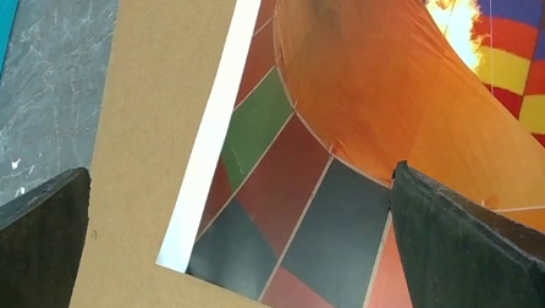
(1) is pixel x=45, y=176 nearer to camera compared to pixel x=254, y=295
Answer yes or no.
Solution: no
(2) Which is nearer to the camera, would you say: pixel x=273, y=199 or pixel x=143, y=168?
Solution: pixel x=273, y=199
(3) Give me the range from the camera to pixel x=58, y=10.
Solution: I'd say 38.5 cm.
